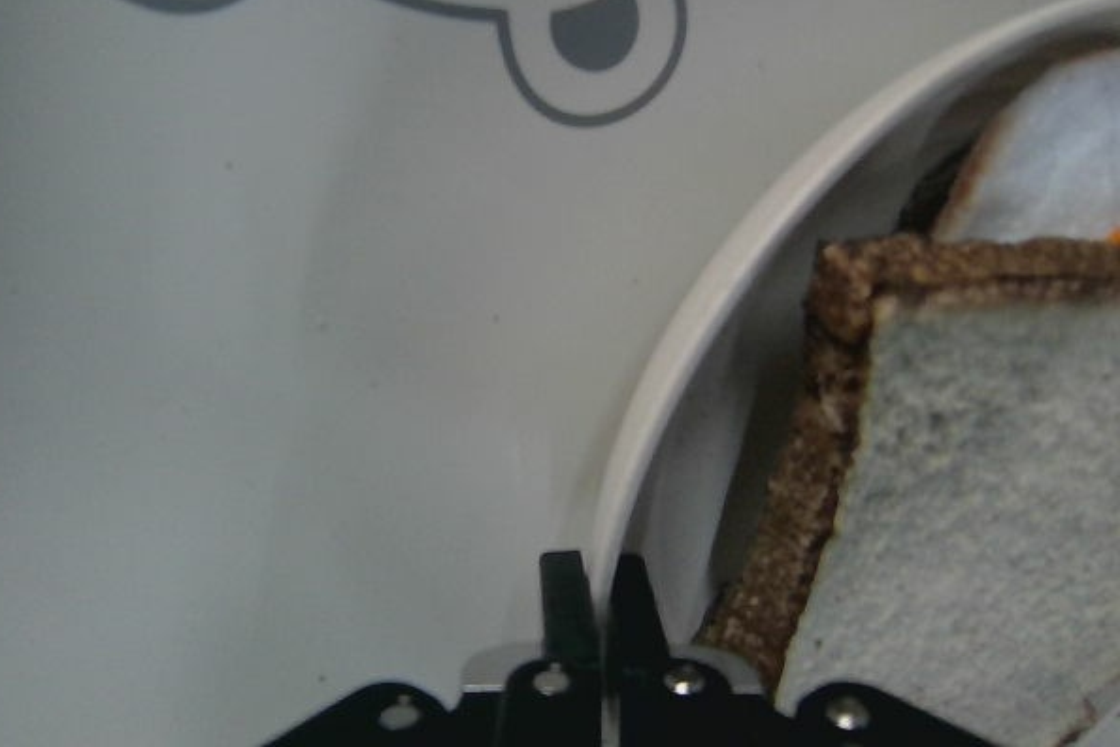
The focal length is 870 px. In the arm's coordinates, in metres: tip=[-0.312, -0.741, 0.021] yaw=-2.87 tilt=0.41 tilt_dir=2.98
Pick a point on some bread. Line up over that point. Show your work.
Bread: pixel (934, 563)
Going straight down, the gripper lands at: (541, 547)
Error right in the picture ≈ 0.054 m
Error up in the picture ≈ 0.011 m
Picture right, in the arm's axes = (cos(yaw), sin(yaw)) = (cos(-2.87), sin(-2.87)) = (-0.963, -0.268)
Picture up, in the arm's axes = (-sin(yaw), cos(yaw)) = (0.268, -0.963)
Move = error right * picture right + error up * picture up = 0.054 * (-0.963, -0.268) + 0.011 * (0.268, -0.963) = (-0.049, -0.025) m
Target = tip + move = (-0.312, -0.741) + (-0.049, -0.025) = (-0.361, -0.766) m
Length of the move = sqrt((-0.049)^2 + (-0.025)^2) = 0.055 m
Lined up already (within 0.02 m)? 0.055 >= 0.02, so no
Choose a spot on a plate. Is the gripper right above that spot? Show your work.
Plate: pixel (708, 415)
Going straight down, the gripper lands at: (541, 547)
Error right in the picture ≈ 0.030 m
Error up in the picture ≈ 0.029 m
Picture right, in the arm's axes = (cos(yaw), sin(yaw)) = (cos(-2.87), sin(-2.87)) = (-0.963, -0.268)
Picture up, in the arm's axes = (-sin(yaw), cos(yaw)) = (0.268, -0.963)
Move = error right * picture right + error up * picture up = 0.030 * (-0.963, -0.268) + 0.029 * (0.268, -0.963) = (-0.021, -0.036) m
Target = tip + move = (-0.312, -0.741) + (-0.021, -0.036) = (-0.333, -0.777) m
Length of the move = sqrt((-0.021)^2 + (-0.036)^2) = 0.042 m
Lined up (within 0.02 m)? 0.042 >= 0.02, so no
